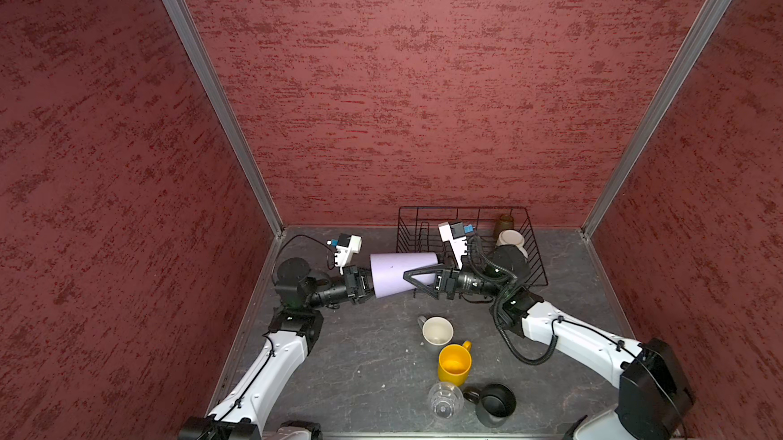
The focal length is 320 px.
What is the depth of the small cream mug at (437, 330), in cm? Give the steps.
Edges: (420, 330), (454, 330)
True span ≈ 9.1 cm
Span in the image = 454 - 420 = 34 px
Distance = focal length × true span / span in the image = 320 × 9.1 / 34 = 85.6 cm
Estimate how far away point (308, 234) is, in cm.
121.2
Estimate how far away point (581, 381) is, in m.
0.881
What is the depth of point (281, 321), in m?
0.603
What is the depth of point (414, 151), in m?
1.013
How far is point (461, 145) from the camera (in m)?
1.002
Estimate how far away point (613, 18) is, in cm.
75.4
